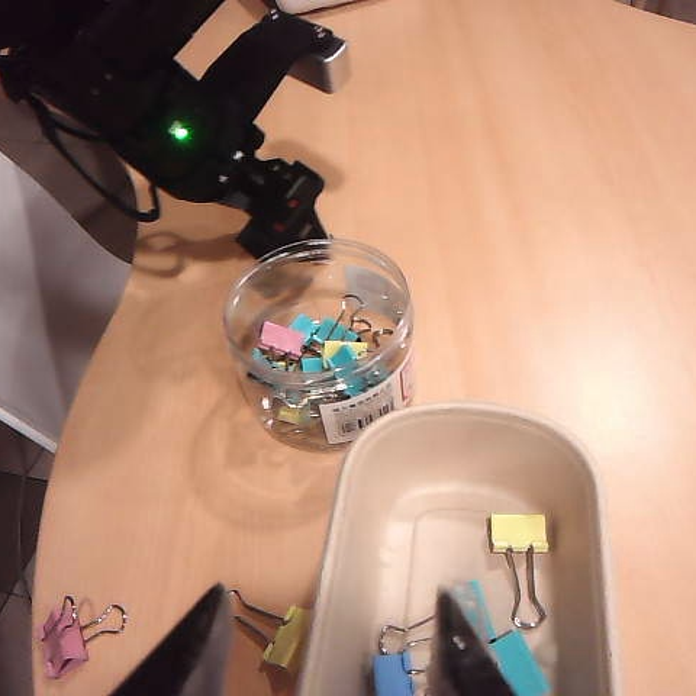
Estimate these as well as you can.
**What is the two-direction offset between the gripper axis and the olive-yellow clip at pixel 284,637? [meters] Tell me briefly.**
You'd move 0.039m left and 0.180m down.

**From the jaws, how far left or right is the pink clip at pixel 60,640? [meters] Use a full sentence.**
Laterally, the pink clip at pixel 60,640 lies away from the gripper tips by 0.143m left.

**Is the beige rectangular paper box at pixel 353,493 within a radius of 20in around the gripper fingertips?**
yes

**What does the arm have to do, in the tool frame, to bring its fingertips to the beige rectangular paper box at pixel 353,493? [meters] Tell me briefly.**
Shift 0.009m left, 0.121m down and 0.147m forward.

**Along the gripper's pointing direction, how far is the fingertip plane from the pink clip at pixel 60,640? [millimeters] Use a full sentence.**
Along the gripper's pointing direction, the pink clip at pixel 60,640 lies ahead of the fingertips by 122mm.

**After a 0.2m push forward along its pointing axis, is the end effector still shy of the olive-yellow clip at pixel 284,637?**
no

